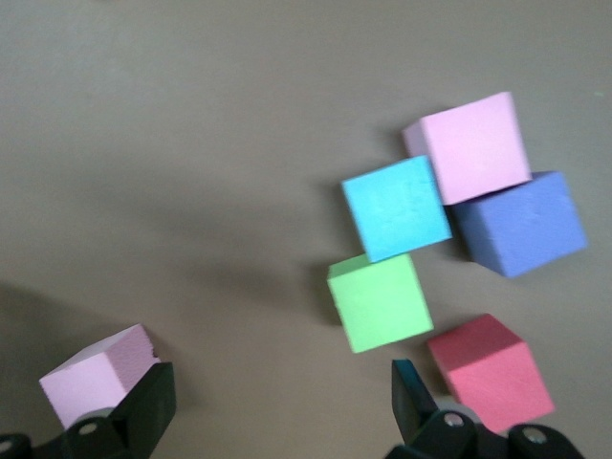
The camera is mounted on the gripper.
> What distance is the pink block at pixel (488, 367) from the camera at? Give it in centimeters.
It's roughly 27.0cm from the lens.
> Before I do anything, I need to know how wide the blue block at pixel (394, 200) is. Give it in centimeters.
Best guess: 6.1cm.
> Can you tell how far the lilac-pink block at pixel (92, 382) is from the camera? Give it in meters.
It's 0.287m away.
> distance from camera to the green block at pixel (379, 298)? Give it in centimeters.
Close to 26.8cm.
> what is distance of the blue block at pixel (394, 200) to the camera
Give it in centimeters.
Looks like 26.1cm.
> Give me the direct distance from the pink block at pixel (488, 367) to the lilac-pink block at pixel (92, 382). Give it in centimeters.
About 30.2cm apart.
